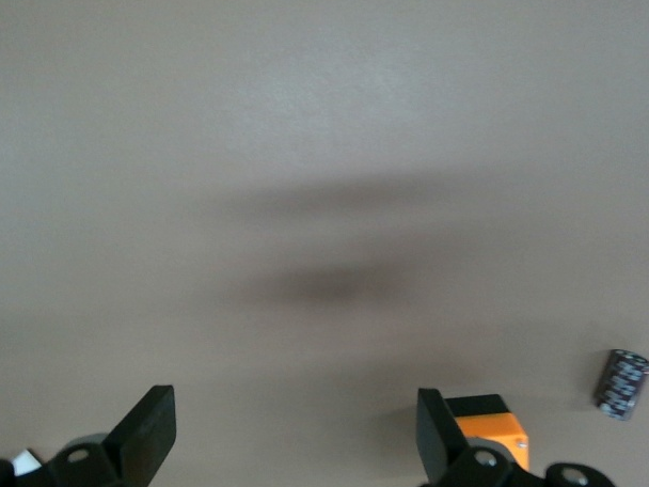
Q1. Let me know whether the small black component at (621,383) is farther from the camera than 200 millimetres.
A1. yes

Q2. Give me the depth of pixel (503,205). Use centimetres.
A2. approx. 37.7 centimetres

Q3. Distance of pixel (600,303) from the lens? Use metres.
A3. approx. 0.396 metres

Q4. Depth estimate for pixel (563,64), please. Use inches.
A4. approx. 13.6 inches

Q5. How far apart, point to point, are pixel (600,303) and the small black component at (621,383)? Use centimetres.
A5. approx. 7.9 centimetres

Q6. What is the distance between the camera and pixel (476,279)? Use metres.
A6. approx. 0.395 metres

